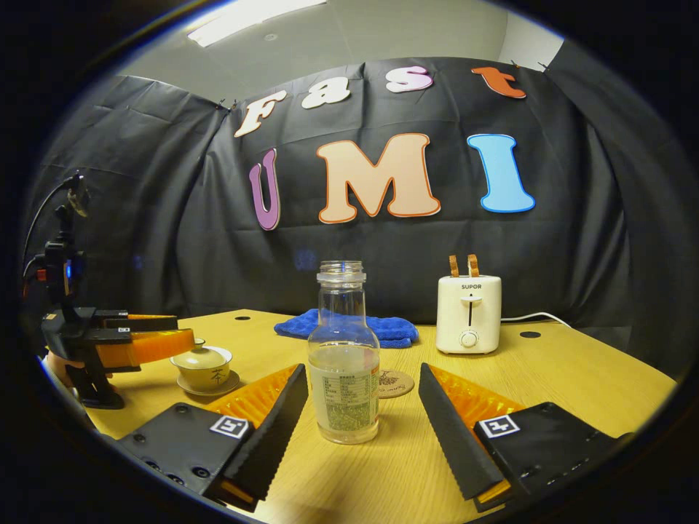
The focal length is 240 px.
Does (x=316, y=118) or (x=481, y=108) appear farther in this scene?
(x=316, y=118)

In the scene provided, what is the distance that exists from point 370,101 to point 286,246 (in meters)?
0.711

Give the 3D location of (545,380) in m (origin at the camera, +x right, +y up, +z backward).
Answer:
(0.297, -0.207, -0.216)

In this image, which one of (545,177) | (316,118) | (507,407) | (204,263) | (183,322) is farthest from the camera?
(204,263)

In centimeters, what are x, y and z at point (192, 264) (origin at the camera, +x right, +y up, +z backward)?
(-72.1, -0.7, -89.5)

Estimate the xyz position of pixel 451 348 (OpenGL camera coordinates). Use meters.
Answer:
(0.198, -0.193, -0.397)

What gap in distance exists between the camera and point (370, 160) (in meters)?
0.695

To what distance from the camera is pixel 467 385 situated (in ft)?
0.338

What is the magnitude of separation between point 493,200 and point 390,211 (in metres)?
0.313

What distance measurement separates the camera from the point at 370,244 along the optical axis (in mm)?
705

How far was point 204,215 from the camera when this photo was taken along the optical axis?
36.97 inches

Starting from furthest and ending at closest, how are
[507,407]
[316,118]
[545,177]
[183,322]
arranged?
[316,118] → [183,322] → [545,177] → [507,407]

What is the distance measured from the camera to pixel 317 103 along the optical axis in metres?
0.785

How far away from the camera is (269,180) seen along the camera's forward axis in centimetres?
83.1

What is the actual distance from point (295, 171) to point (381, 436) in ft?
2.929

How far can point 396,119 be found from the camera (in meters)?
0.656

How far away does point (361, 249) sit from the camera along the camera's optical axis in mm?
718

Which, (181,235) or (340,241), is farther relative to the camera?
(181,235)

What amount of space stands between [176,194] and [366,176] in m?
0.935

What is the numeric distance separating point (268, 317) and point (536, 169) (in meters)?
1.065

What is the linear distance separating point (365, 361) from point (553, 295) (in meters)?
0.677

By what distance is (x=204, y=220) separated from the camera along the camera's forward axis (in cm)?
93.7

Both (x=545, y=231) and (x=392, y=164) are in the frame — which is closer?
(x=545, y=231)
